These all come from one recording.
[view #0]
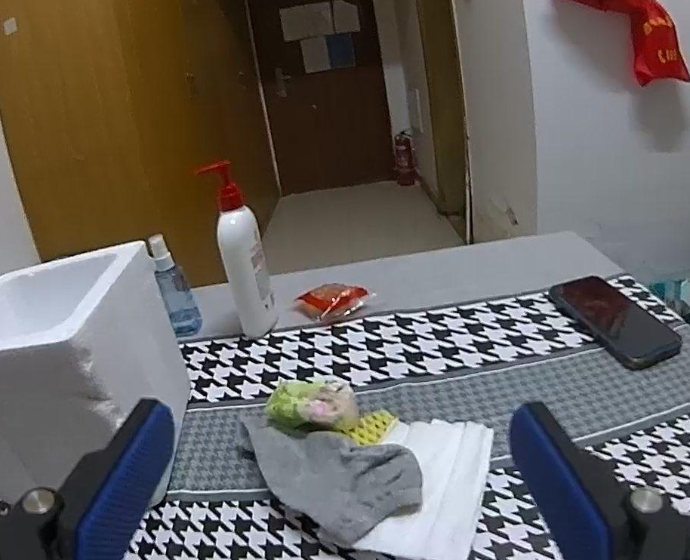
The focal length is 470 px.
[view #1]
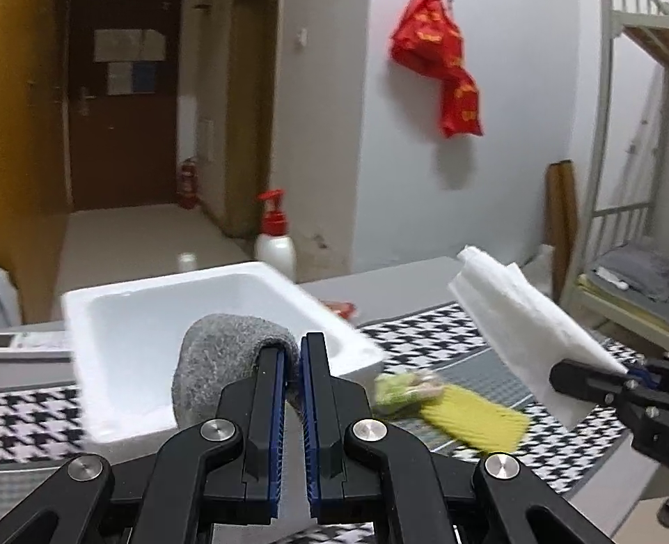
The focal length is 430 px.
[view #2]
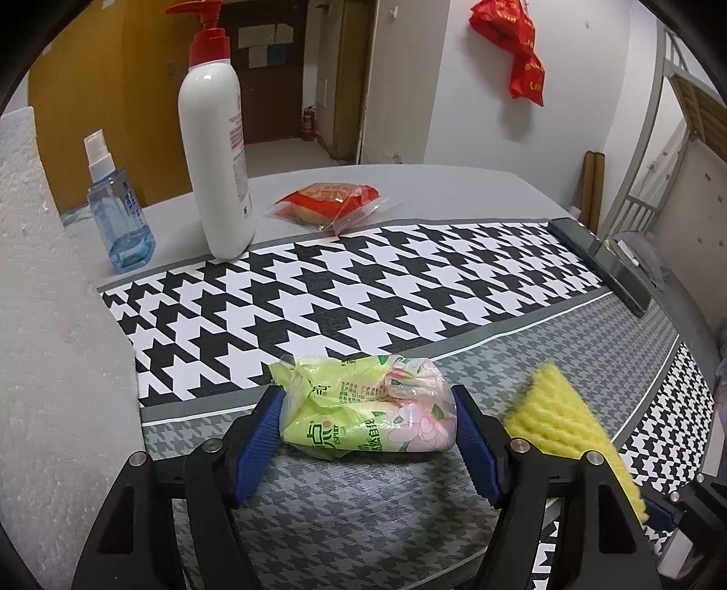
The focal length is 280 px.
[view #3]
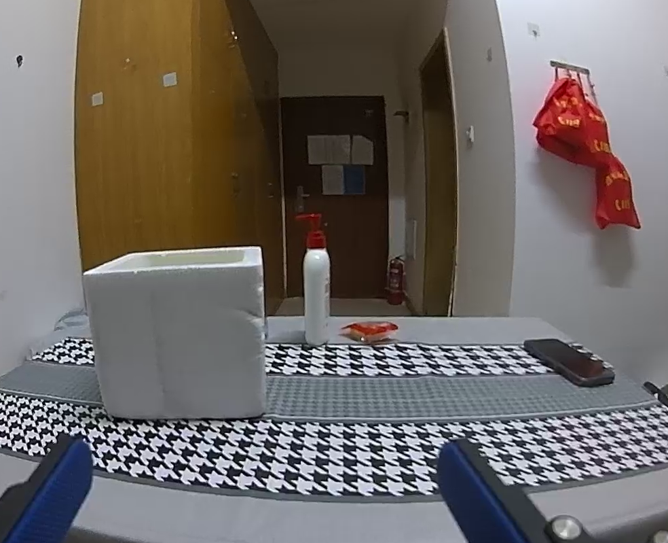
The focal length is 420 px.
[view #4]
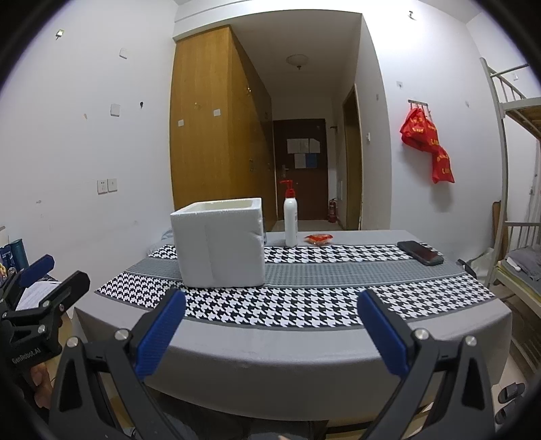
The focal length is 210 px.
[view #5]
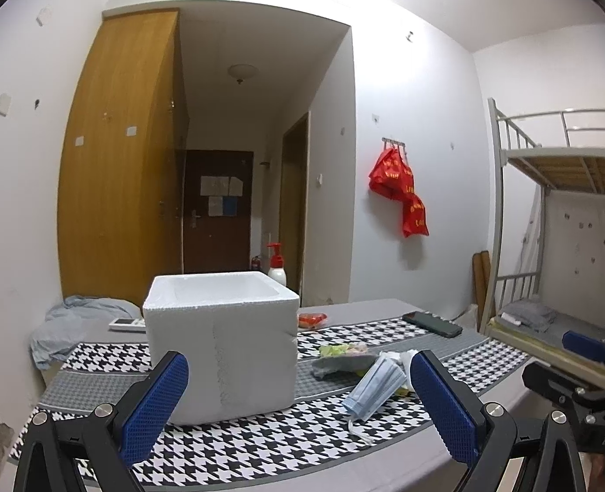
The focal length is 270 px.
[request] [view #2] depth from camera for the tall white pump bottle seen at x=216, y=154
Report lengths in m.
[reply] 0.131
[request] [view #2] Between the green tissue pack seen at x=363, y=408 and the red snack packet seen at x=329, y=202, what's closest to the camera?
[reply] green tissue pack
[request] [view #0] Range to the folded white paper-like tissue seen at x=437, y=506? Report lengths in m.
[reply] 0.263
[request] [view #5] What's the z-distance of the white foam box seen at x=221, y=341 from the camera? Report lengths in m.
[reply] 0.266
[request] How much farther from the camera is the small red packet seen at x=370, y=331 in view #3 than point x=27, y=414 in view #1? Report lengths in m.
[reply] 0.298
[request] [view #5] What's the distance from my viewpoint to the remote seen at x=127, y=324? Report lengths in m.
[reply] 0.509
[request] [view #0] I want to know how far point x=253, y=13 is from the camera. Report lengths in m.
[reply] 3.402
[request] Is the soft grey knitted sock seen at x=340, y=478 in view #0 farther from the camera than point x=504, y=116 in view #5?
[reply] no
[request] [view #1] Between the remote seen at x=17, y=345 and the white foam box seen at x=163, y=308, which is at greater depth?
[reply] remote
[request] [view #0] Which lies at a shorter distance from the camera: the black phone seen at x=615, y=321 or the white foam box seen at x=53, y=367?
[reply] white foam box
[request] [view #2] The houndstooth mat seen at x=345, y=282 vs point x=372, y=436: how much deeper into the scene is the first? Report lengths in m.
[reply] 0.094
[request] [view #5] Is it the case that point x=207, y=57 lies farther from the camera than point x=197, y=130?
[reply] no
